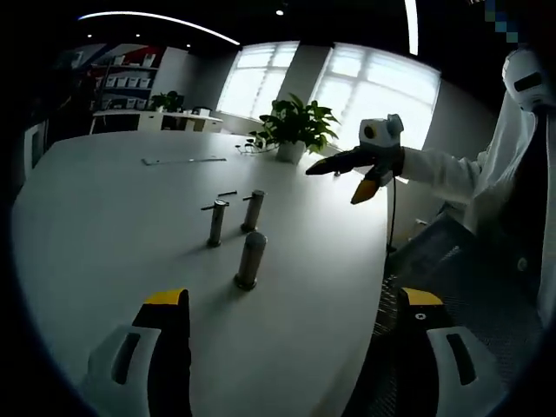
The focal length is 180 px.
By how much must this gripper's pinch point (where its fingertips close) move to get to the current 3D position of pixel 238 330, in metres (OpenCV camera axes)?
(-0.050, 0.049, 0.023)

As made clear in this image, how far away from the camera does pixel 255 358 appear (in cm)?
11.9

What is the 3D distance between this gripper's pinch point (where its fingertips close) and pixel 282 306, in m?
0.080

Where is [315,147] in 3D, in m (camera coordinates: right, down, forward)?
(0.137, -0.341, 0.915)

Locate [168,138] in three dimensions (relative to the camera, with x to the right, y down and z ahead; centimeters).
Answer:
(-54.5, -33.5, 65.5)

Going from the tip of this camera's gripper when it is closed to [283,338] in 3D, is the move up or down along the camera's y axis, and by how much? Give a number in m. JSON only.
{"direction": "down", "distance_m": 0.061}

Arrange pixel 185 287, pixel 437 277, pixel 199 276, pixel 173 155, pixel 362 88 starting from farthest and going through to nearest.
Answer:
1. pixel 362 88
2. pixel 173 155
3. pixel 437 277
4. pixel 199 276
5. pixel 185 287

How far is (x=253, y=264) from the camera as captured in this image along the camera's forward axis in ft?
0.570

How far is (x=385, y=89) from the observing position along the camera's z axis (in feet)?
6.184

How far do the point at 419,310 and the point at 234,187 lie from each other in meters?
0.416

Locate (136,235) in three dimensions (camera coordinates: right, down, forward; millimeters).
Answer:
(-198, 30, 177)

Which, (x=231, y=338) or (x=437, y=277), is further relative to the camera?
(x=437, y=277)

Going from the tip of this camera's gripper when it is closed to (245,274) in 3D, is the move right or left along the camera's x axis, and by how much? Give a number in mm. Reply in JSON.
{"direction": "left", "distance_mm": 49}

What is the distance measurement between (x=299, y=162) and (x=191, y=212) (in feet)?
2.546

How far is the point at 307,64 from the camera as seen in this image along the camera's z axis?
226.4cm

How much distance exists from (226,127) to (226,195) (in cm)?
378.5

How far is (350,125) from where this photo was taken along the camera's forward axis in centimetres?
229.4

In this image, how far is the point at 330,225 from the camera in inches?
16.24

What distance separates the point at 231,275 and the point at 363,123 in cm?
32.4

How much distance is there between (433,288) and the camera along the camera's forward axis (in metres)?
0.208

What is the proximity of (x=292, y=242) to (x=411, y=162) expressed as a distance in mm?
276

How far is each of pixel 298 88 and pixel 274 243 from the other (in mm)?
2969

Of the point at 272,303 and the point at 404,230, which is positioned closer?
the point at 272,303

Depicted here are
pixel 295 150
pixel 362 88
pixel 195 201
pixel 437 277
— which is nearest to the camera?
pixel 437 277

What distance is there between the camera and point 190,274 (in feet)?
0.567

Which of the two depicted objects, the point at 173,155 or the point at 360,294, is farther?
the point at 173,155

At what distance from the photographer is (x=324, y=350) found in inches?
5.65
